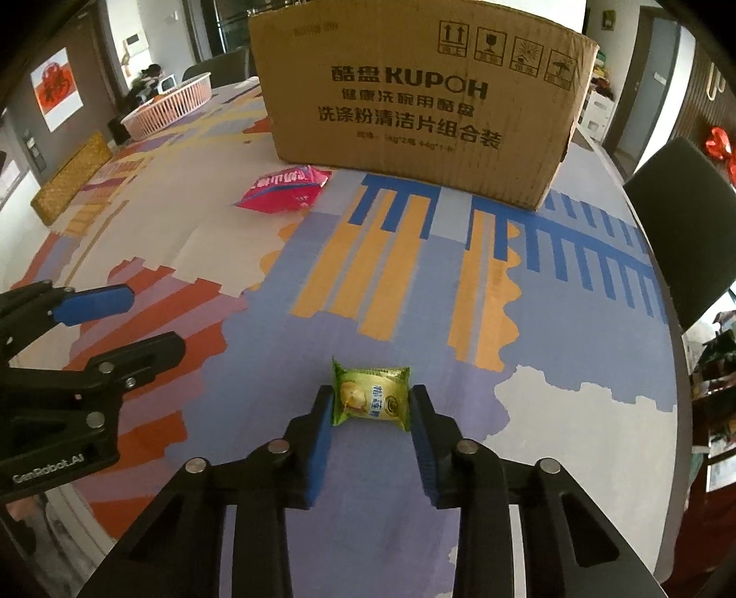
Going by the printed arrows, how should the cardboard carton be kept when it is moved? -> Upright, arrows pointing up
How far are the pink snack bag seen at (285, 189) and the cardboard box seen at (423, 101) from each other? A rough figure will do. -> about 4 inches
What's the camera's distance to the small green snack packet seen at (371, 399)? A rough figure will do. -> about 5 inches
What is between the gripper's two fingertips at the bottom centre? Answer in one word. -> Packet
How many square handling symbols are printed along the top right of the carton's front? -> Four symbols
